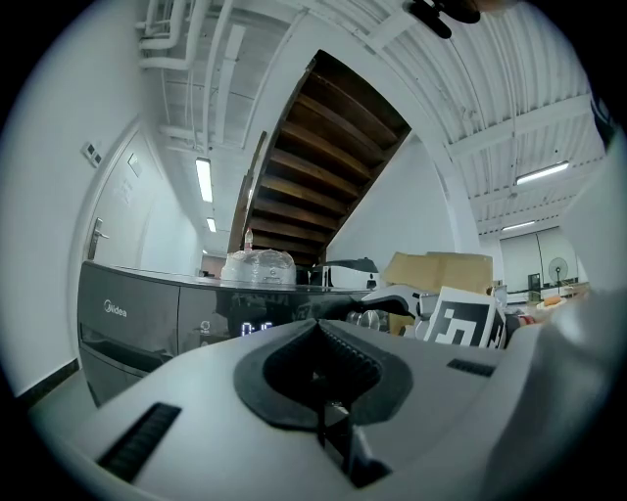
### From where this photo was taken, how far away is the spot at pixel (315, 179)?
It's 1489 millimeters away.

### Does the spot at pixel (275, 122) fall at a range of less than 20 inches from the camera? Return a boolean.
false

